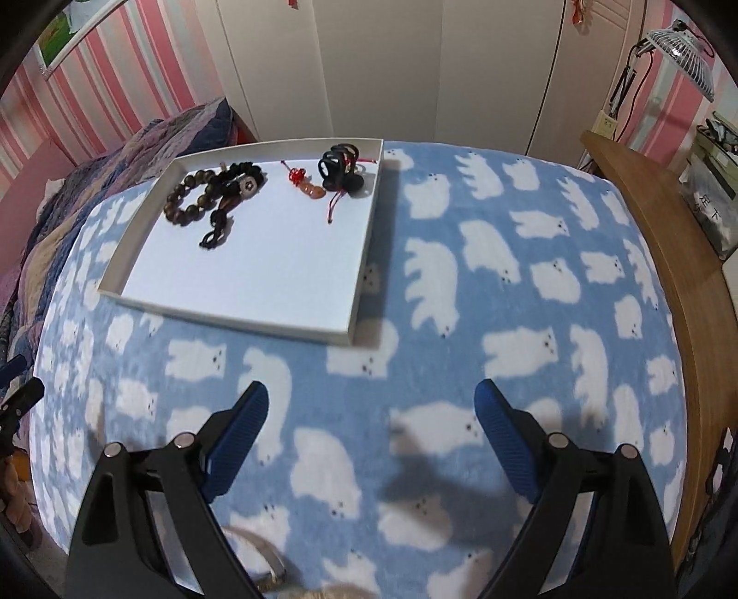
<question>What distance separates the surface at (492, 210) from the surface at (559, 419)?
(a) 129 millimetres (b) 227 millimetres</question>
<answer>b</answer>
<question>How much distance separates the camera from the surface at (491, 370)?
(a) 217 millimetres (b) 362 millimetres (c) 605 millimetres (d) 130 millimetres</question>
<answer>a</answer>
<question>Compare the depth of the surface at (175, 299) and the surface at (559, 419). Which is farther?
(a) the surface at (559, 419) (b) the surface at (175, 299)</question>
<answer>b</answer>
<question>Which one is more in the foreground, the surface at (286, 68) or the surface at (347, 180)?
(a) the surface at (347, 180) (b) the surface at (286, 68)</question>
<answer>a</answer>
